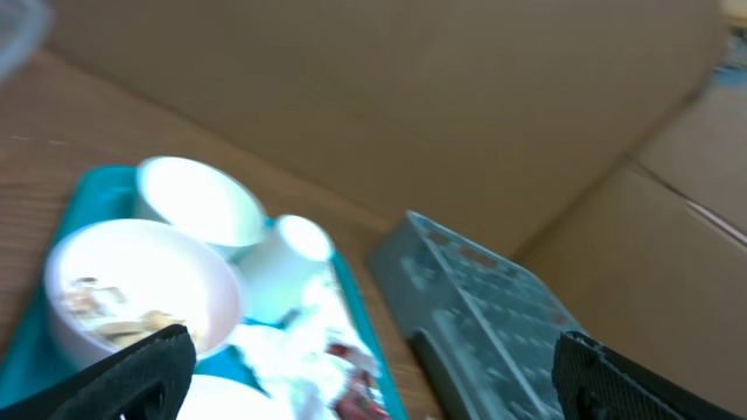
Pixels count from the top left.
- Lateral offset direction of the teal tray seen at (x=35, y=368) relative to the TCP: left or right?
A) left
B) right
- A) left
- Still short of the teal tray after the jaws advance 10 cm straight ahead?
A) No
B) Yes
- A) No
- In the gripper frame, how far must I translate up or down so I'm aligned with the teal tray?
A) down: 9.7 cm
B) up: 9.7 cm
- A) down: 9.7 cm
